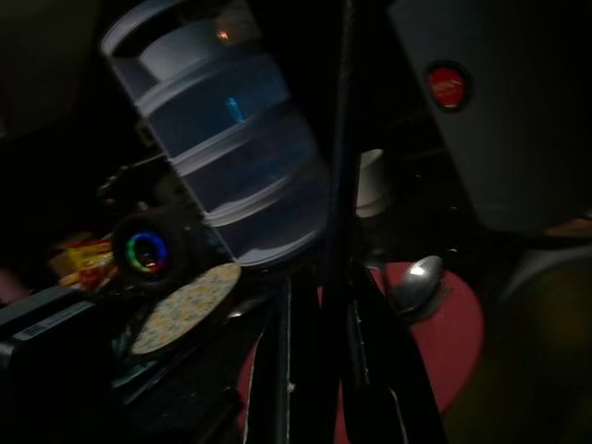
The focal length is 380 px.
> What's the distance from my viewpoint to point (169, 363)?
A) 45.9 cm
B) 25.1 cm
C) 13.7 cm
A) 45.9 cm
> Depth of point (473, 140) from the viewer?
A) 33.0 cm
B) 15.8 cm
A) 33.0 cm
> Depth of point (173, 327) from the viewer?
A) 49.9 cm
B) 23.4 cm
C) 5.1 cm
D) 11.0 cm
A) 49.9 cm
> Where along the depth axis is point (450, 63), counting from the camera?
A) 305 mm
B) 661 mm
A) 305 mm
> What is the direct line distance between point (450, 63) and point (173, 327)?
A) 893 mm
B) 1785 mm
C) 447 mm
C) 447 mm
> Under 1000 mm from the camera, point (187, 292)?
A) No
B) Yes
B) Yes
